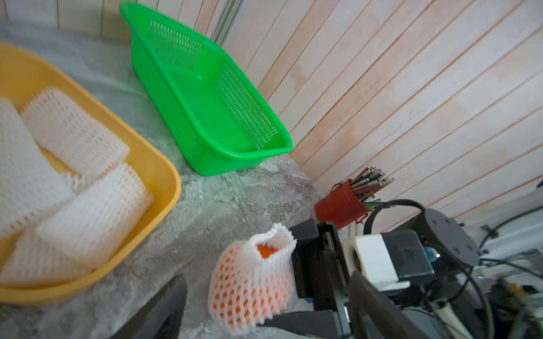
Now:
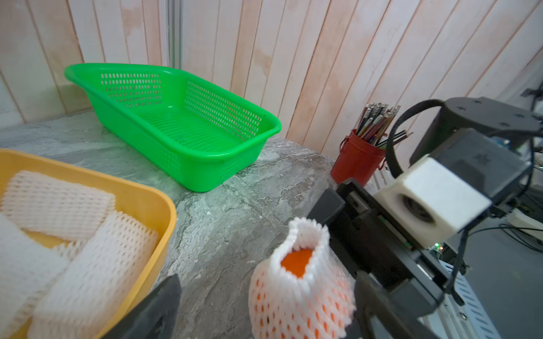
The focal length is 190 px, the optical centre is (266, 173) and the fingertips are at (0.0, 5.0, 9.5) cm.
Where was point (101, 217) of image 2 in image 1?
[111, 163]
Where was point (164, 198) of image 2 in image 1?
[174, 173]
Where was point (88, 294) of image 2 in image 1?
[85, 231]
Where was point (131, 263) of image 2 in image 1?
[125, 216]
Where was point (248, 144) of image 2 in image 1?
[259, 155]
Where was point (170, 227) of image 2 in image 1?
[173, 205]
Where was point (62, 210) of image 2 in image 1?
[78, 141]
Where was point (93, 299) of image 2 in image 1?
[88, 237]
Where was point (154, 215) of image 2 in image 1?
[158, 181]
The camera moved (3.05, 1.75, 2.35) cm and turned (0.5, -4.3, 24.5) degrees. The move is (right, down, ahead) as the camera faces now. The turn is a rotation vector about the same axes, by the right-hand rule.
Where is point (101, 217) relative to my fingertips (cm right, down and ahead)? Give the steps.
In image 1: (111, 163)
Lens distortion: small
With the camera's turn undone = (111, 163) rotated by (-0.5, 4.3, -24.5) degrees = (142, 224)
Disparity in x = 142 − 101 = 41 px
Pixels from centre = 142 − 266 = -124 px
Depth = (focal length × move right − pixels from centre × move ahead) / disparity = (190 × 3.05 − (-124) × 2.35) / 41 = (579.5 − (-291.4)) / 41 = 870.9 / 41 = 21.2 cm
Right of the camera ≈ -18.4 cm
Down from the camera ≈ 4.6 cm
From the fingertips = (right, down, depth) − fingertips = (-18.4, 4.6, 21.2) − (0.0, 5.0, 9.5) = (-18.4, -0.4, 11.7) cm
Between the fingers? no
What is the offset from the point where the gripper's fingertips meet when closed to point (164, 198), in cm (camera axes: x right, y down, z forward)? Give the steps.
In image 1: (174, 173)
Lens distortion: small
With the camera's turn undone = (174, 173) rotated by (-0.5, 4.3, -24.5) degrees = (199, 209)
Disparity in x = 199 − 164 = 35 px
Pixels from centre = 199 − 266 = -67 px
Depth = (focal length × move right − pixels from centre × move ahead) / disparity = (190 × 3.05 − (-67) × 2.35) / 35 = (579.5 − (-157.45)) / 35 = 736.95 / 35 = 21.1 cm
Right of the camera ≈ -11.4 cm
Down from the camera ≈ 2.6 cm
From the fingertips = (right, down, depth) − fingertips = (-11.4, 2.6, 21.1) − (0.0, 5.0, 9.5) = (-11.4, -2.4, 11.6) cm
Between the fingers? no
